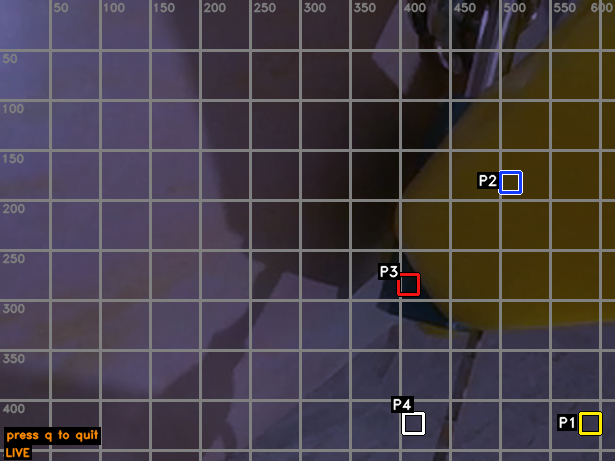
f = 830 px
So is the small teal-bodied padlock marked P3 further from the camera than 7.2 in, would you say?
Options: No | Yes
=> No
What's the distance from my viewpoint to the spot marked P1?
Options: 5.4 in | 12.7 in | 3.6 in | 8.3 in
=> 12.7 in
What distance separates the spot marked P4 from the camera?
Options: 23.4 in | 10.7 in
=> 10.7 in
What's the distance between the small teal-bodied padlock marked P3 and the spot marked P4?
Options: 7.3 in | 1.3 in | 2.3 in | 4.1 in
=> 7.3 in
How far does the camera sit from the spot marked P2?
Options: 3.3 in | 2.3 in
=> 3.3 in
